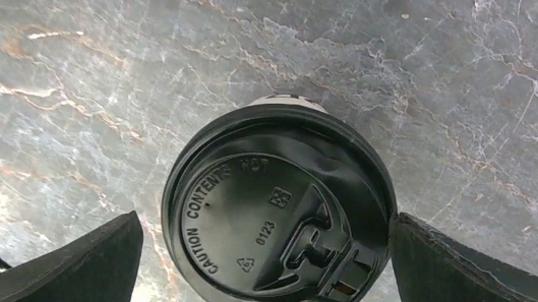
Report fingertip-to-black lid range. Around 0.9 cm.
